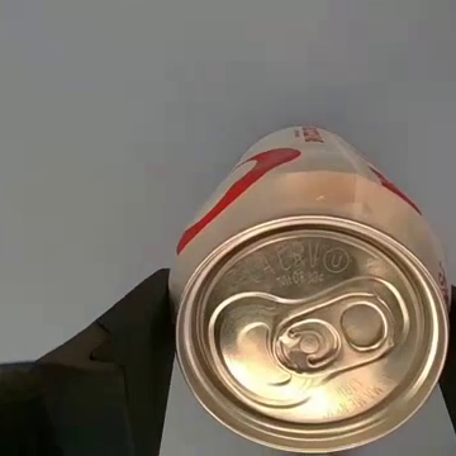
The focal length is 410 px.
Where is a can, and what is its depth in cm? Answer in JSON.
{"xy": [309, 283], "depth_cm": 8.4}
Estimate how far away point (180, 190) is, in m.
0.20
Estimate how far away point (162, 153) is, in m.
0.20
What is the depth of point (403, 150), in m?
0.18
